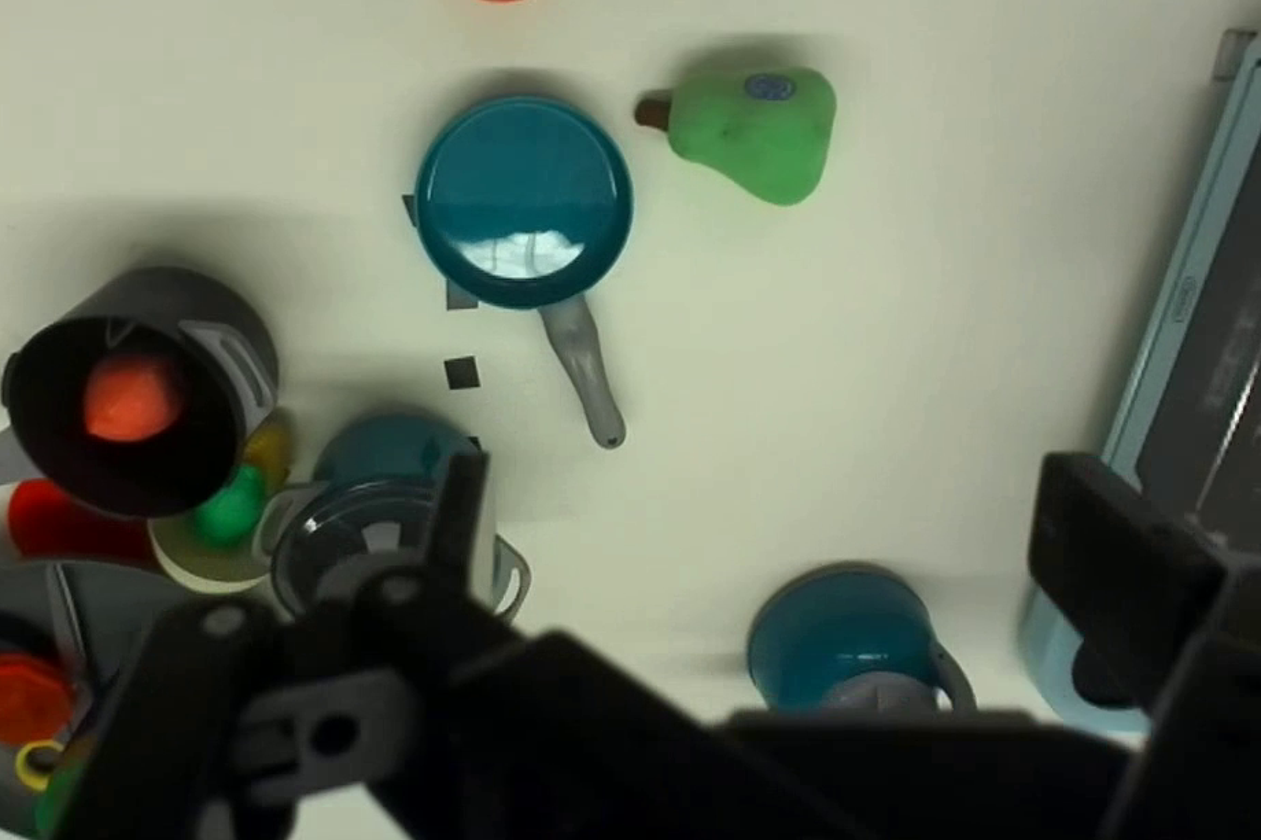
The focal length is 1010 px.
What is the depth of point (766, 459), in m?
0.624
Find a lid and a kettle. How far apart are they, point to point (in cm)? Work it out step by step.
Lid: at (345, 529), depth: about 51.4 cm
Kettle: at (834, 632), depth: about 62.5 cm
Offset across the image: about 29.2 cm
Depth offset = 62.5 - 51.4 = 11.1 cm
Total distance = sqrt(offset across the image^2 + depth offset^2) = sqrt(29.2^2 + 11.1^2) = 31.2 cm
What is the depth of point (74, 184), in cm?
52.1
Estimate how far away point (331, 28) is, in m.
0.497
